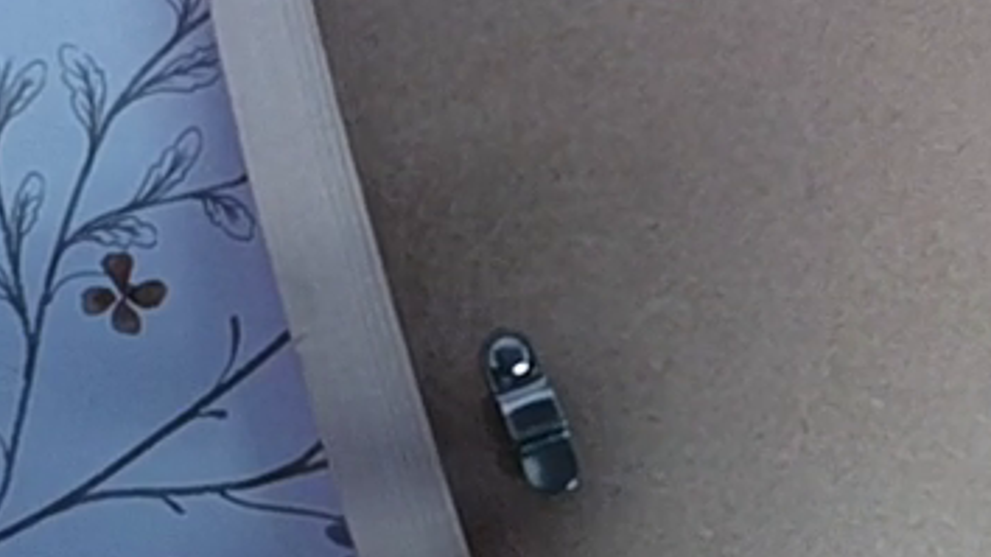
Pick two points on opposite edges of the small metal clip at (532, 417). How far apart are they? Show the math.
Actual span ≈ 2.5 cm
Edges: (497, 331), (563, 491)
Span in pixels = sqrt((563 - 497)^2 + (491 - 331)^2) = 173 px
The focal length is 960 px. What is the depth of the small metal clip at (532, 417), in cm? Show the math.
Distance = focal length * actual span / span in pixels = 960 * 2.5 / 173 = 13.9 cm
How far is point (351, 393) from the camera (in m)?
0.122
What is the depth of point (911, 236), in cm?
15.0
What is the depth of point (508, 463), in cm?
13.2
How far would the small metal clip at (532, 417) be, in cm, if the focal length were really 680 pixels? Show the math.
Distance = focal length * actual span / span in pixels = 680 * 2.5 / 173 = 9.8 cm
